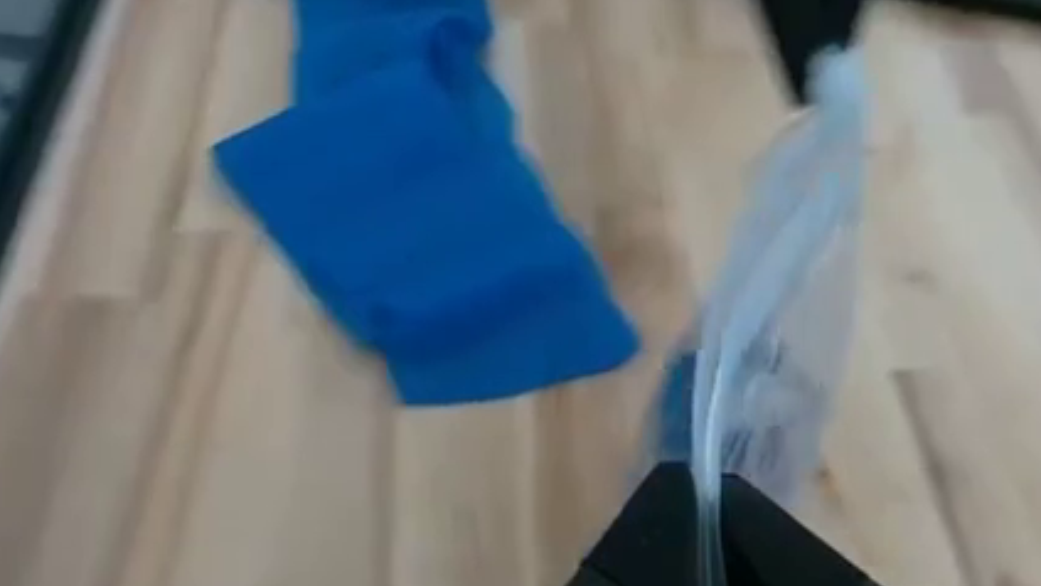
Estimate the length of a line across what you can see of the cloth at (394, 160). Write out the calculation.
Real size ≈ 12.5 cm
Opposite edges: (262, 218), (511, 111)
Size in pixels = √((511 − 262)² + (218 − 111)²) = 271 px
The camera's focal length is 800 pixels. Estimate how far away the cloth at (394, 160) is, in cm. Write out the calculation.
Distance = focal length × real size / size in pixels = 800 × 12.5 / 271 = 36.9 cm
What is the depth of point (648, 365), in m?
0.340
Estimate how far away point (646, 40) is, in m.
0.468
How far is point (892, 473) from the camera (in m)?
0.342
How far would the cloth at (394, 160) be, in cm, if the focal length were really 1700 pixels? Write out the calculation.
Distance = focal length × real size / size in pixels = 1700 × 12.5 / 271 = 78.4 cm
